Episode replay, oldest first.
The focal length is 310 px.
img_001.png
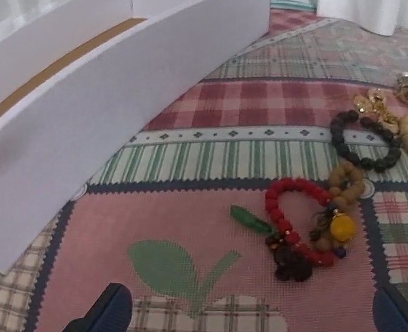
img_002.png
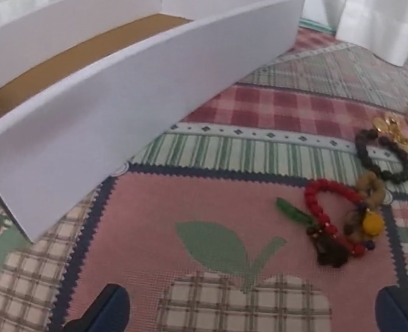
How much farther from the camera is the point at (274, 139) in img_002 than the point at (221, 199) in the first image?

2.8in

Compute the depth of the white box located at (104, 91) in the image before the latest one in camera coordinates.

9.9in

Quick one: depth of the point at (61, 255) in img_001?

8.6in

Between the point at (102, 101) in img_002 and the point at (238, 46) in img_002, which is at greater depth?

the point at (238, 46) in img_002

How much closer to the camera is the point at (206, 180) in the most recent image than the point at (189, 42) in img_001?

2.2in

